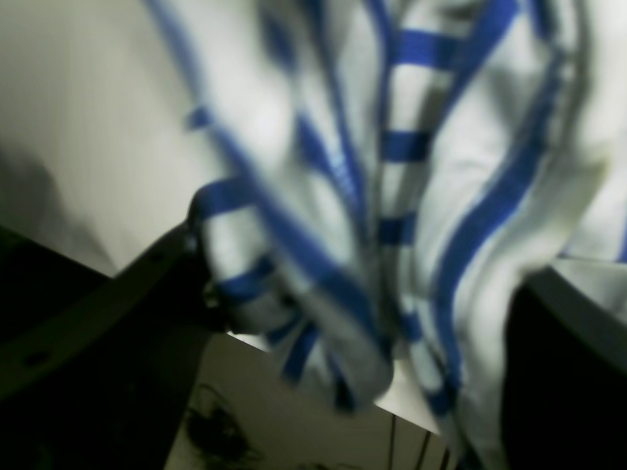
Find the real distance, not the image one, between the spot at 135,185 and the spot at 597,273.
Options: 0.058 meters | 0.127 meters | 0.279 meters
0.279 meters
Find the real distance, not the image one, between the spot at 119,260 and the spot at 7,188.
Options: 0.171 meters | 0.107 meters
0.171 meters
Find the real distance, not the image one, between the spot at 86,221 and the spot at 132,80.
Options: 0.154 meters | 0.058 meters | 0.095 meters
0.154 meters
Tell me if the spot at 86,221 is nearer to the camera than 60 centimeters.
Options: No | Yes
Yes
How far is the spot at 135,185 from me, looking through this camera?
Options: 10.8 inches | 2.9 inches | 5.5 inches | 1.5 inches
10.8 inches
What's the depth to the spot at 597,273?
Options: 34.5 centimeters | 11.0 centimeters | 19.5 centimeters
11.0 centimeters
